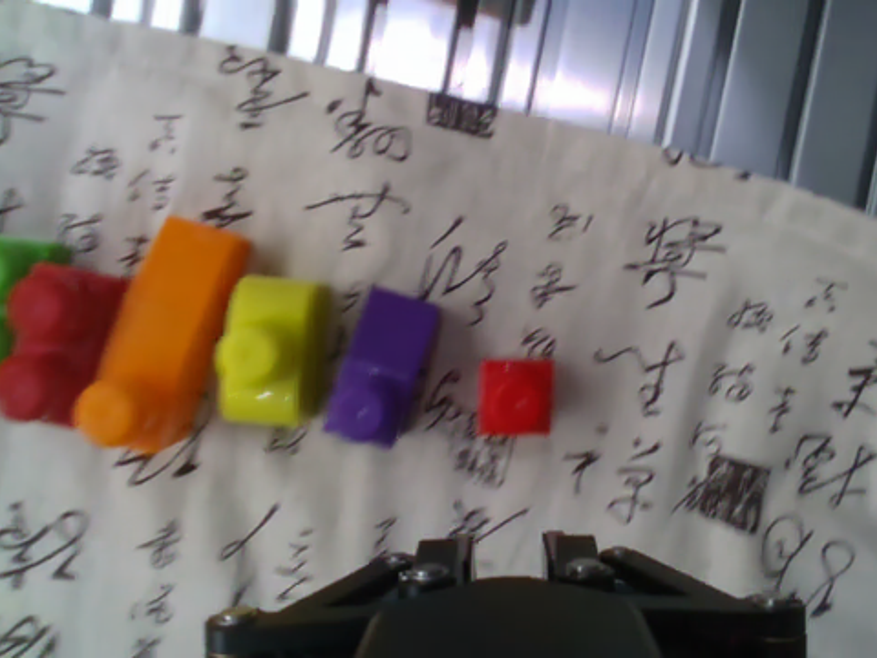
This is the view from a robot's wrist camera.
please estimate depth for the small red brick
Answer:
about 32.8 centimeters
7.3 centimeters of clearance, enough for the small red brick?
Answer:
yep
